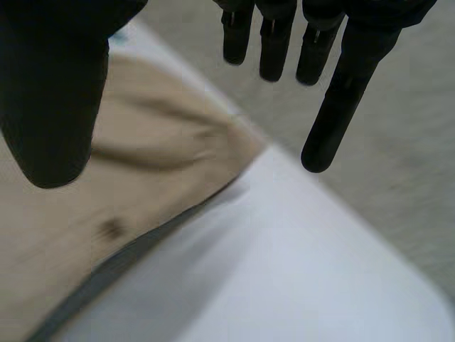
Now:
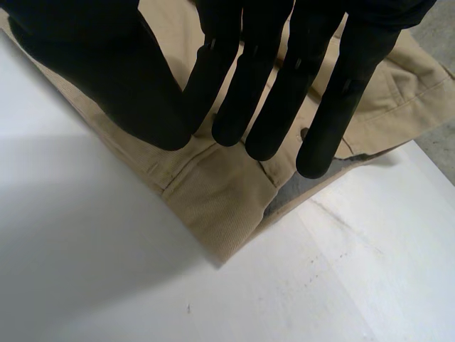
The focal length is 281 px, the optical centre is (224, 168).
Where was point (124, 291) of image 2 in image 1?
out of view
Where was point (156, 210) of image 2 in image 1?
out of view
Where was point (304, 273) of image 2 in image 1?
out of view
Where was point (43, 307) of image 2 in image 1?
out of view
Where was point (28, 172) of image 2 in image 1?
out of view
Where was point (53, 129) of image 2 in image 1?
out of view
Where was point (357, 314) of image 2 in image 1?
out of view
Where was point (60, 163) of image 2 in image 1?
out of view
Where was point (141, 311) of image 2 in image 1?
out of view
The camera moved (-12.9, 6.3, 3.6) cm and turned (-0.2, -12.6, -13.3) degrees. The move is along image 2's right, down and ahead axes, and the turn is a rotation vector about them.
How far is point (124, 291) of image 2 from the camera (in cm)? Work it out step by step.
Match in image 1: out of view, so can't triangulate
Depth ≈ 10.7 cm
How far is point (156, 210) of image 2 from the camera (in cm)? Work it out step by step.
Match in image 1: out of view, so can't triangulate
Depth ≈ 13.0 cm
